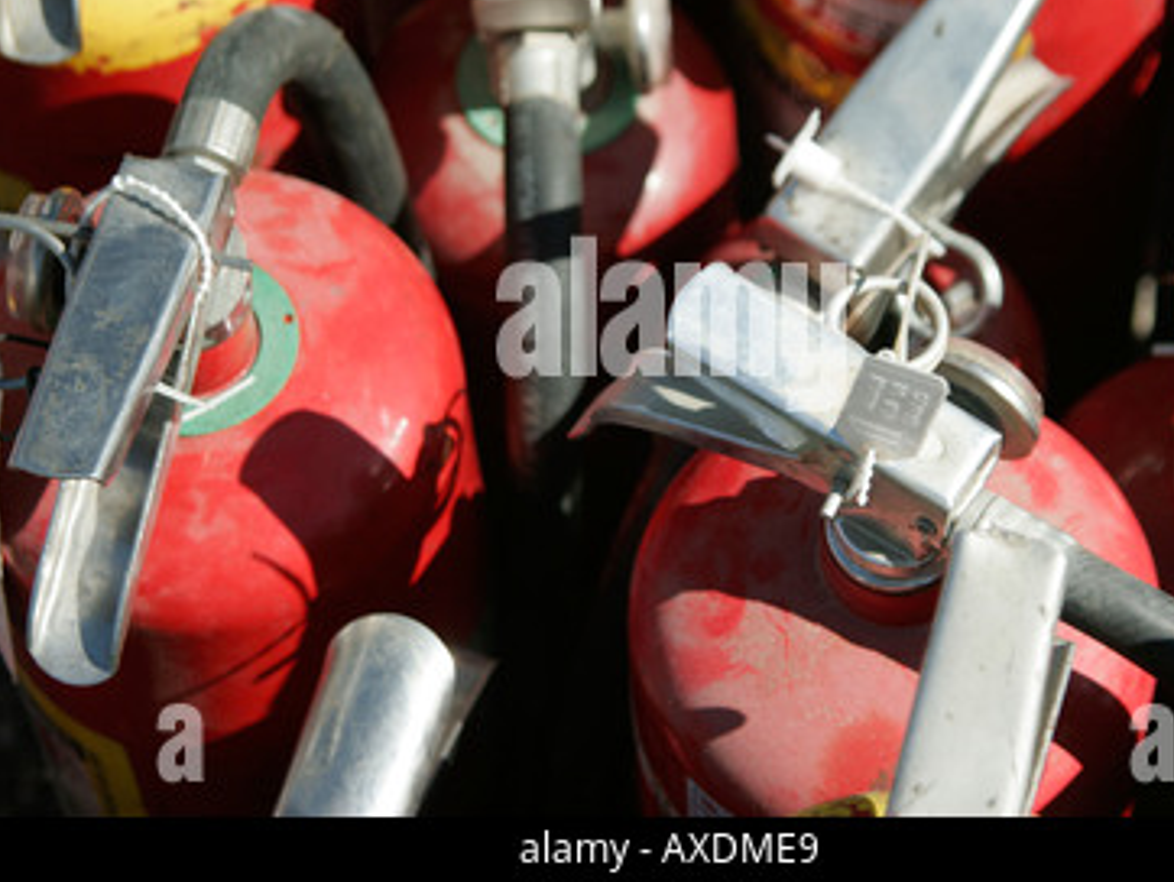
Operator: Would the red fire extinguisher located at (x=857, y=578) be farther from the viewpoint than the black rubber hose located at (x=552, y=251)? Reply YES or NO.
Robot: NO
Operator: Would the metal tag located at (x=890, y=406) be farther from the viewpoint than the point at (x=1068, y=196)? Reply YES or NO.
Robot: NO
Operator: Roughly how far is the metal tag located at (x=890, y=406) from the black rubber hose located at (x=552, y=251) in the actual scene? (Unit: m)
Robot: 0.189
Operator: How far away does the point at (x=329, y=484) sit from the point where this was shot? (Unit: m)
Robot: 0.685
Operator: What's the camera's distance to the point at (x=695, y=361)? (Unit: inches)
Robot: 22.6
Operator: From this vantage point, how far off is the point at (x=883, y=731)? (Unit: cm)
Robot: 62.2
